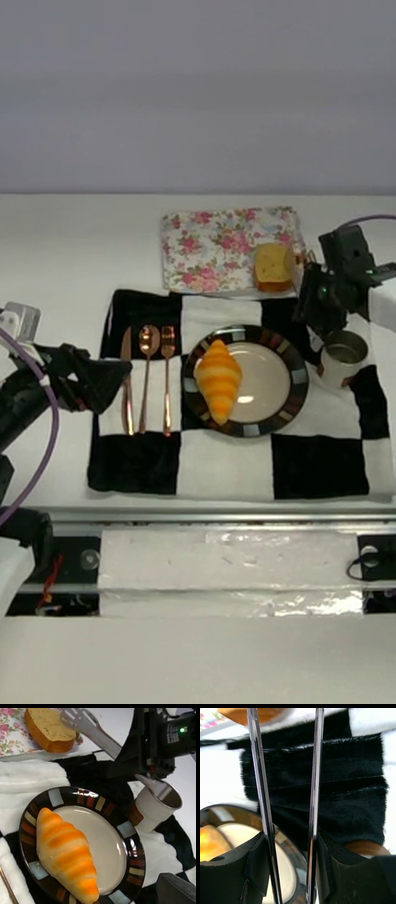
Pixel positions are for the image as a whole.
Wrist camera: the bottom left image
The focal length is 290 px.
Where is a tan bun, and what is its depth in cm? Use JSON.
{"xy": [48, 729], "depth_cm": 53.8}
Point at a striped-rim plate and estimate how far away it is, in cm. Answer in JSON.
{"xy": [129, 850], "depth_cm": 50.2}
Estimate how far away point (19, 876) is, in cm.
39.7
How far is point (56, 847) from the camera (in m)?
0.392
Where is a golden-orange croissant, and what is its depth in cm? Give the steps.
Position in the image: (65, 852)
Endpoints: (37, 819), (99, 892)
Size in pixels = sqrt((99 - 37)^2 + (892 - 819)^2) = 96 px
Physical size ≈ 13.9 cm
Depth = focal length * physical size / size in pixels = 290 * 13.9 / 96 = 42.0 cm
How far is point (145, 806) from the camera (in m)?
0.519
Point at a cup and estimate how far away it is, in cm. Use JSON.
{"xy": [155, 803], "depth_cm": 50.3}
